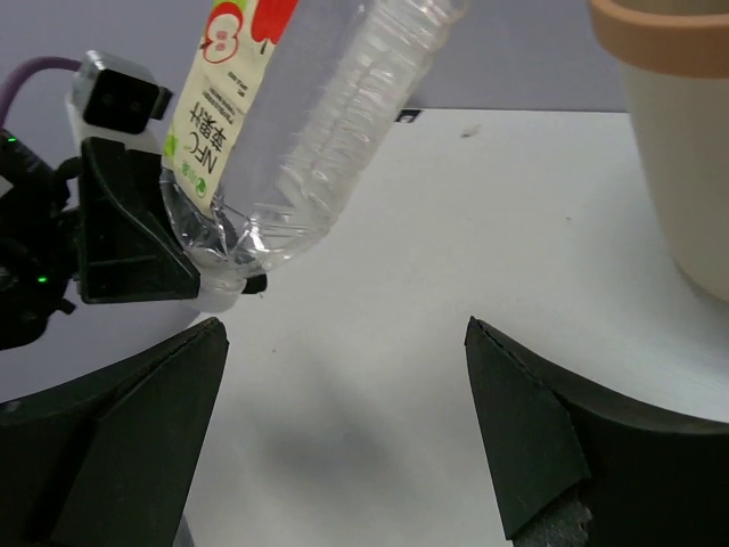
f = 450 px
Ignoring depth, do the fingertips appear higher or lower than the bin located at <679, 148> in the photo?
The fingertips are lower in the photo.
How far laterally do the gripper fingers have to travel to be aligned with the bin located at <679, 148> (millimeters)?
Maybe 184 mm right.
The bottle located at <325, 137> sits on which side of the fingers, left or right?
The bottle located at <325, 137>? left.
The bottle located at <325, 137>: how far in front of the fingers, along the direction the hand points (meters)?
Approx. 0.099 m.
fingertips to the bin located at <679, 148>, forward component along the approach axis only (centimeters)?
13.5 cm ahead.
